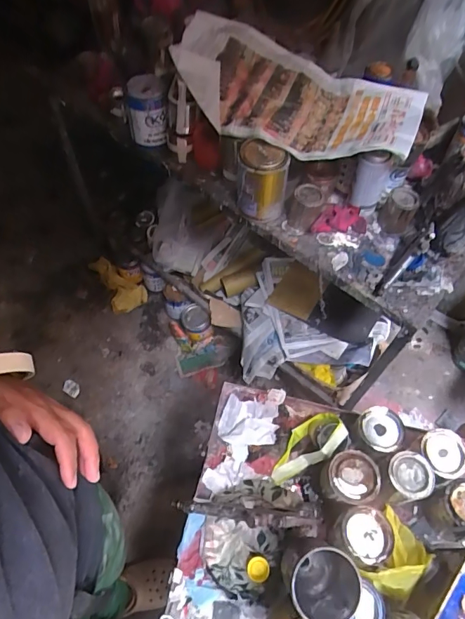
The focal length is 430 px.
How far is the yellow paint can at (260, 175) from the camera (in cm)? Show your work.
Opposite edges: (266, 142), (254, 220)
Real size ~ 16.6 cm
Size in pixels = sqrt((266 - 254)**2 + (220 - 142)**2) = 79 px
Depth = focal length * real size / size in pixels = 430 * 16.6 / 79 = 90.4 cm
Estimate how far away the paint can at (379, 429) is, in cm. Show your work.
Opposite edges: (353, 429), (404, 429)
Real size ~ 8.2 cm
Size in pixels = 404 - 353 = 51 px
Depth = focal length * real size / size in pixels = 430 * 8.2 / 51 = 69.1 cm
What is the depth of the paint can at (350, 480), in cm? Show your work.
Opposite edges: (320, 477), (380, 477)
Real size ~ 9.2 cm
Size in pixels = 380 - 320 = 60 px
Depth = focal length * real size / size in pixels = 430 * 9.2 / 60 = 65.9 cm
